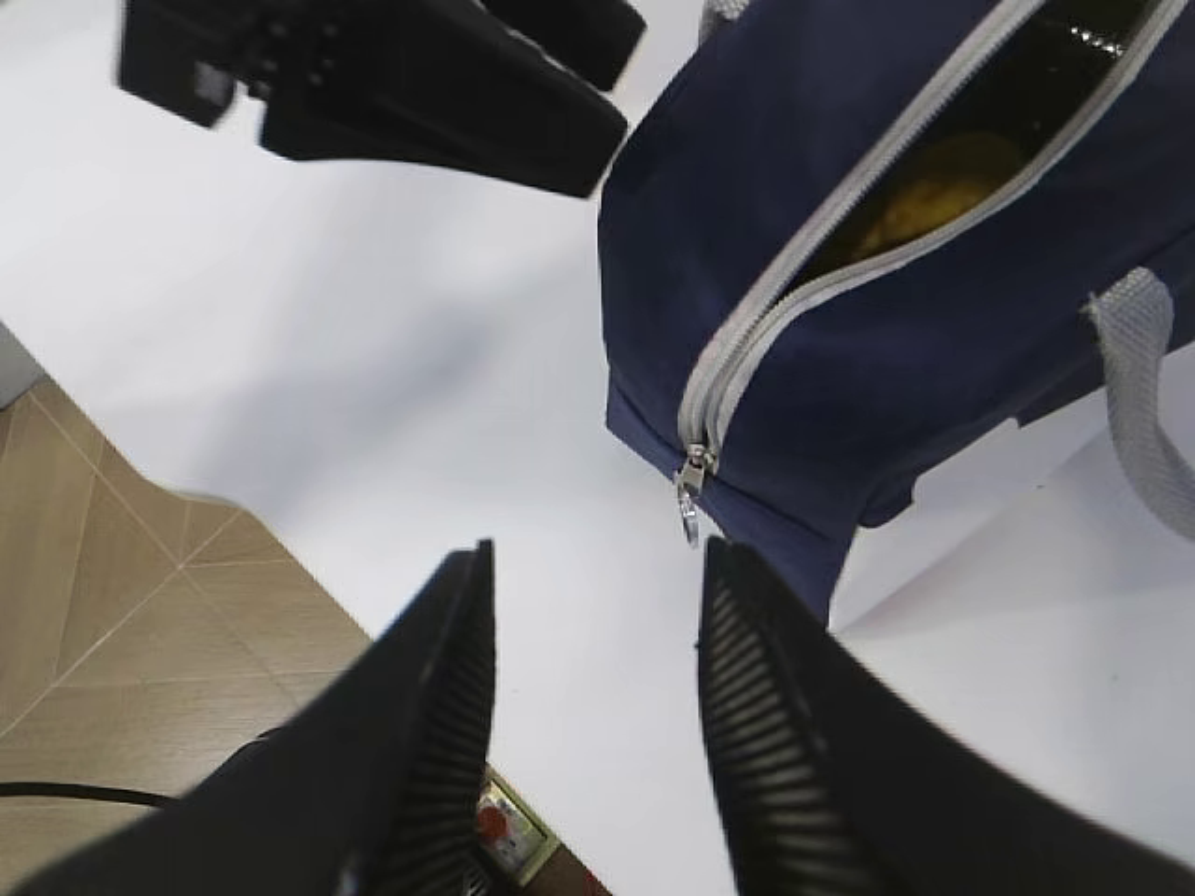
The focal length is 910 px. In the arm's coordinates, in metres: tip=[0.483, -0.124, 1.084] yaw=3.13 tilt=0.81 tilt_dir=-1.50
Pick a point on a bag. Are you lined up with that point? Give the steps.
Bag: pixel (906, 262)
Spot straight below the gripper: (638, 727)
Error right in the picture: about 0.070 m
Error up in the picture: about 0.093 m
Picture right, in the arm's axes = (cos(yaw), sin(yaw)) = (cos(3.13), sin(3.13)) = (-1.000, 0.012)
Picture up, in the arm's axes = (-sin(yaw), cos(yaw)) = (-0.012, -1.000)
Move = error right * picture right + error up * picture up = 0.070 * (-1.000, 0.012) + 0.093 * (-0.012, -1.000) = (-0.071, -0.092) m
Target = tip + move = (0.483, -0.124) + (-0.071, -0.092) = (0.412, -0.216) m
Distance to move = sqrt((-0.071)^2 + (-0.092)^2) = 0.116 m
Lined up (within 0.02 m)? 0.116 >= 0.02, so no
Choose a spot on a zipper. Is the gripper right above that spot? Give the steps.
Zipper: pixel (723, 372)
Spot straight below the gripper: (638, 727)
Error right in the picture: about 0.027 m
Error up in the picture: about 0.074 m
Picture right, in the arm's axes = (cos(yaw), sin(yaw)) = (cos(3.13), sin(3.13)) = (-1.000, 0.012)
Picture up, in the arm's axes = (-sin(yaw), cos(yaw)) = (-0.012, -1.000)
Move = error right * picture right + error up * picture up = 0.027 * (-1.000, 0.012) + 0.074 * (-0.012, -1.000) = (-0.028, -0.074) m
Target = tip + move = (0.483, -0.124) + (-0.028, -0.074) = (0.455, -0.198) m
Distance to move = sqrt((-0.028)^2 + (-0.074)^2) = 0.079 m
Lined up (within 0.02 m)? 0.079 >= 0.02, so no
